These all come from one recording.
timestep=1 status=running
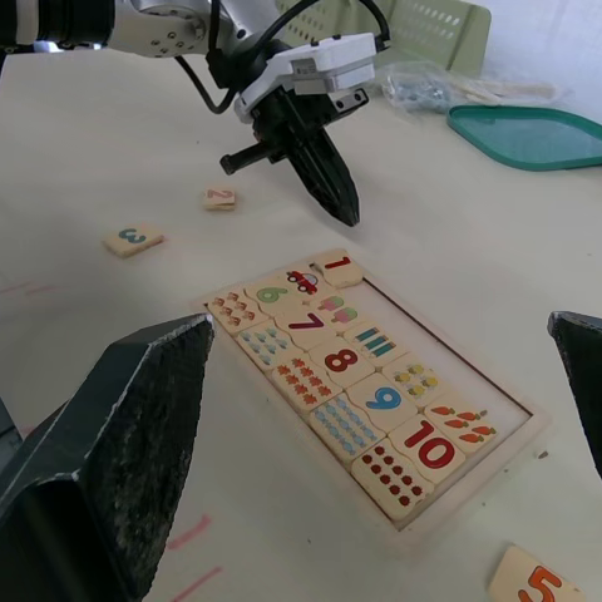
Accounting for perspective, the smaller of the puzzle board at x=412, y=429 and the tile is the tile.
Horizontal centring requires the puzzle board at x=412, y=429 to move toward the left.
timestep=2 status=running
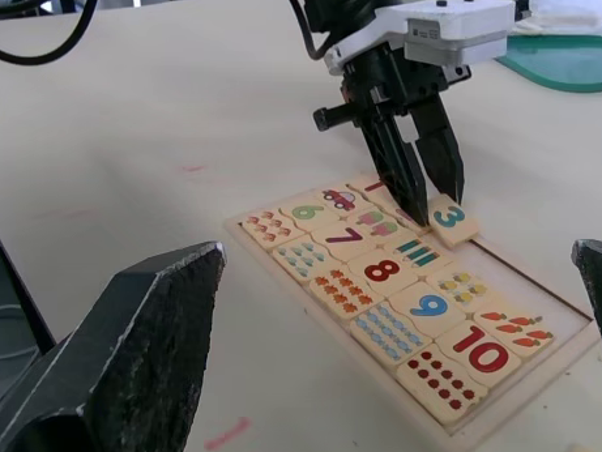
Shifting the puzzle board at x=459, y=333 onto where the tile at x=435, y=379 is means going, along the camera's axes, 0.6 inches to the left, 0.6 inches down and 1.0 inches back.
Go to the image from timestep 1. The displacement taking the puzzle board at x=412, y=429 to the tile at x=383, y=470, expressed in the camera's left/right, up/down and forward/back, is 0.7 inches to the left, 0.6 inches down and 0.8 inches back.
